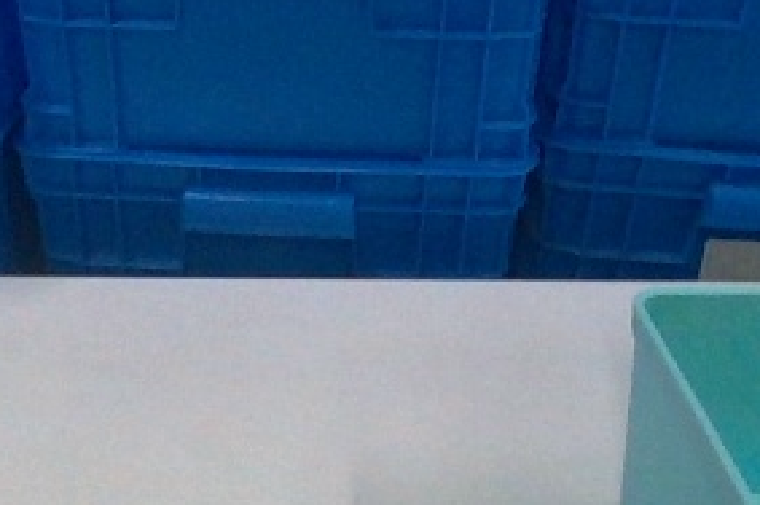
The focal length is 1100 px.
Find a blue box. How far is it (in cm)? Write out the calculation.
Location: (154, 213)
Endpoints: (39, 206), (514, 222)
Span in the image = sqrt((514 - 39)^2 + (222 - 206)^2) = 475 px
Physical span ≈ 29.2 cm
Distance from the camera = focal length * physical span / span in the image = 1100 * 29.2 / 475 = 67.6 cm
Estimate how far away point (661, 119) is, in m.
0.66
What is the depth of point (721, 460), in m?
0.33
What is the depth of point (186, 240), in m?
0.68
